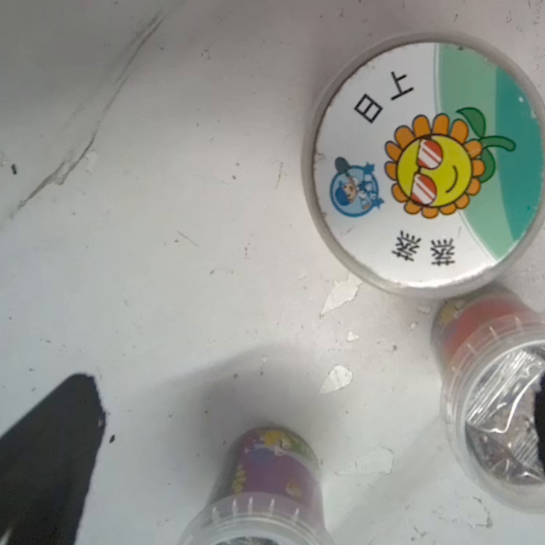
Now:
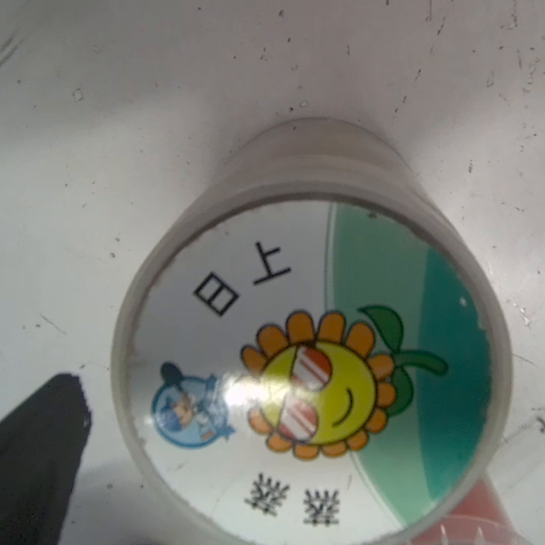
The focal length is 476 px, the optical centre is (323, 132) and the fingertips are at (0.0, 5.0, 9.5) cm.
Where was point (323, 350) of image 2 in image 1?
[436, 140]
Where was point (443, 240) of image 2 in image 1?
[505, 62]
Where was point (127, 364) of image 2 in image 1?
[313, 161]
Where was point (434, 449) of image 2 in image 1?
[512, 204]
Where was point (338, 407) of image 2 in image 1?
[448, 179]
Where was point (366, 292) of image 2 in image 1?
[461, 99]
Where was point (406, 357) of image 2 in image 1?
[488, 141]
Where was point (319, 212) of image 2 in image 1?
[428, 49]
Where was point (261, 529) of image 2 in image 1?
[404, 272]
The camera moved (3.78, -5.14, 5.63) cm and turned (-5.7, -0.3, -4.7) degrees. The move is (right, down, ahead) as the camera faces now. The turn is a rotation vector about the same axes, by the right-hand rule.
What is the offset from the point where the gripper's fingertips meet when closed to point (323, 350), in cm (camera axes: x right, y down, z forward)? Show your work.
Same point in image 1: (436, 140)
Lens distortion: small
With the camera's turn undone = (436, 140) rotated by (5.7, 0.3, 4.7) degrees = (440, 102)
Shift in y = 102 - 350 = -248 px
Pixels from centre = 102 - 132 = -30 px
Depth = (focal length * move down - pixels from centre * move ahead) / shift = (476 * (-5.14) - (-30) * 5.63) / (-248) = (-2446.64 - (-168.9)) / (-248) = -2277.74 / (-248) = 9.2 cm
Right of the camera ≈ 0.0 cm
Down from the camera ≈ 3.9 cm
Offset = (right, down, depth) - fingertips = (0.0, 3.9, 9.2) - (0.0, 5.0, 9.5) = (0.0, -1.1, -0.3) cm
Between the fingers? maybe
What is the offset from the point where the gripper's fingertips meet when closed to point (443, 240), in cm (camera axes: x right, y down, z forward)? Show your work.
Same point in image 1: (505, 62)
Lens distortion: small
With the camera's turn undone = (505, 62) rotated by (5.7, 0.3, 4.7) degrees = (518, 28)
Shift in y = 28 - 240 = -212 px
Pixels from centre = 28 - 132 = -104 px
Depth = (focal length * move down - pixels from centre * move ahead) / shift = (476 * (-5.14) - (-104) * 5.63) / (-212) = (-2446.64 - (-585.52)) / (-212) = -1861.12 / (-212) = 8.8 cm
Right of the camera = (x - centre x) * depth / focal length = (443 - 323) * 8.8 / 476 = 2.2 cm
Down from the camera = (y - centre y) * depth / focal length = (240 - 132) * 8.8 / 476 = 2.0 cm
Offset = (right, down, depth) - fingertips = (2.2, 2.0, 8.8) - (0.0, 5.0, 9.5) = (2.2, -3.0, -0.7) cm
Between the fingers? no
